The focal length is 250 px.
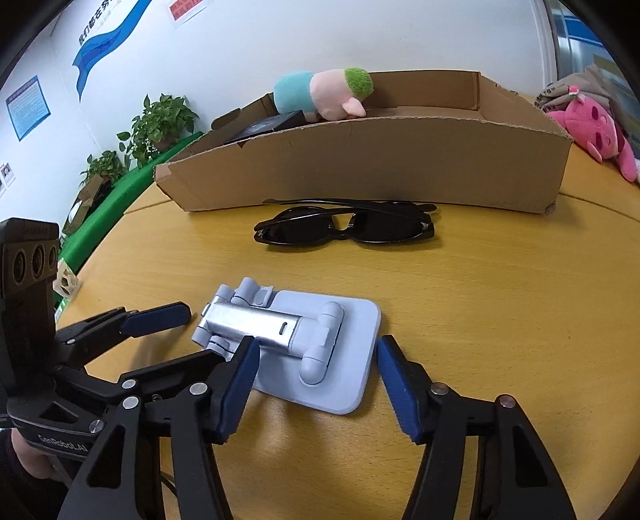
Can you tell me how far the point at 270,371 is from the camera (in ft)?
0.400

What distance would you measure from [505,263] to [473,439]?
115mm

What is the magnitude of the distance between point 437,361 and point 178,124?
1368 mm

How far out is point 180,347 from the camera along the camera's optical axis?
164mm

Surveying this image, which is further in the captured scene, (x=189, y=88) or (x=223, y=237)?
(x=189, y=88)

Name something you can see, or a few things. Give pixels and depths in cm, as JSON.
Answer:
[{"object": "folded phone stand", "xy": [304, 344], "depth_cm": 11.4}]

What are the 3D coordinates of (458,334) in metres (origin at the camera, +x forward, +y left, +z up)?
(0.116, -0.078, -0.033)

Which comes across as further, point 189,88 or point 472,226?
point 189,88

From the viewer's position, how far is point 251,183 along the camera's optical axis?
220mm

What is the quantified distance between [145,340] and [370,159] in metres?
0.246

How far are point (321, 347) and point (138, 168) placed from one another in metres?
1.683

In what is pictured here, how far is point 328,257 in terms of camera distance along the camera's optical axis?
7.06 inches

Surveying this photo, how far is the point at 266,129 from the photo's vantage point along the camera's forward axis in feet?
0.960

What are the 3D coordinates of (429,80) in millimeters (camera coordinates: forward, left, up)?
(303, -204, 352)

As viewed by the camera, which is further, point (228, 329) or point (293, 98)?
point (293, 98)

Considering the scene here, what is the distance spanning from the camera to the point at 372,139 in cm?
14.7

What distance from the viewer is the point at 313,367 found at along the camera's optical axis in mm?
107

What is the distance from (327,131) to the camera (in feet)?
0.491
